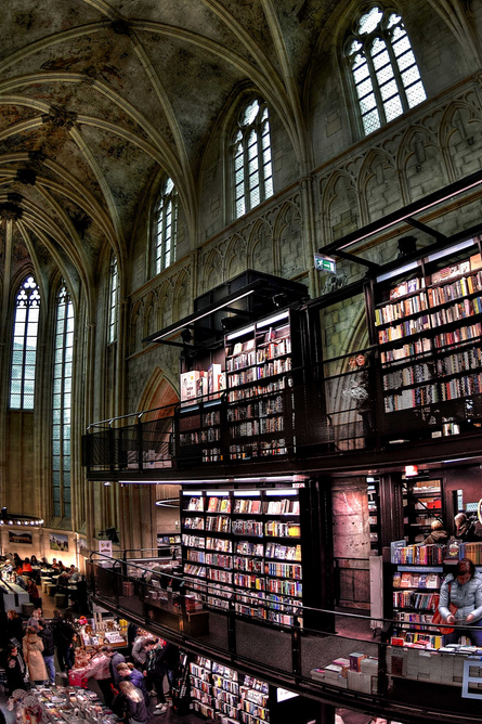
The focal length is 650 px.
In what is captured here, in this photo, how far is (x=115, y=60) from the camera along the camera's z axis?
1639 centimetres

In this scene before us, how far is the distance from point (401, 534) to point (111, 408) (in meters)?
13.3

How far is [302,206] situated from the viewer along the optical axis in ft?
43.4

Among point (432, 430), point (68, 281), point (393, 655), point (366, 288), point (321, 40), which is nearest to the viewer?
point (393, 655)

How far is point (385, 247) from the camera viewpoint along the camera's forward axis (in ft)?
36.6

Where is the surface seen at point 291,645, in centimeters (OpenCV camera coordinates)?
(52, 283, 679)

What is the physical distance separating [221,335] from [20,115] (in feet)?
34.0

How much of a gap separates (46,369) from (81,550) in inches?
327

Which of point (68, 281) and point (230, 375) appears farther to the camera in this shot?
point (68, 281)

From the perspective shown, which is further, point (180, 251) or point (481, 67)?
point (180, 251)

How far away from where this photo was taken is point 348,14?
1325 cm

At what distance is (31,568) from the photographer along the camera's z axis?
19.8 meters

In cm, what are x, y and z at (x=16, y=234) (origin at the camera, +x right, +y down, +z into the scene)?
(-913, -522, 2640)

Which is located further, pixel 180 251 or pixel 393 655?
pixel 180 251

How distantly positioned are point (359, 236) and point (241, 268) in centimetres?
677

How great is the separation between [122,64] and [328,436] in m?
12.9

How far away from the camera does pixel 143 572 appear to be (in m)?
12.7

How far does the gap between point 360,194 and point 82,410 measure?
13.3m

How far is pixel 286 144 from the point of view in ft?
47.3

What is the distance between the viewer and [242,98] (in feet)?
53.5

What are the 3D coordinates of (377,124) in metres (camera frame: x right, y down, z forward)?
(2.65, -4.61, 12.17)

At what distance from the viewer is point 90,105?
704 inches

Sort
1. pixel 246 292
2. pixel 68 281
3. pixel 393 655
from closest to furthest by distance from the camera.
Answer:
1. pixel 393 655
2. pixel 246 292
3. pixel 68 281
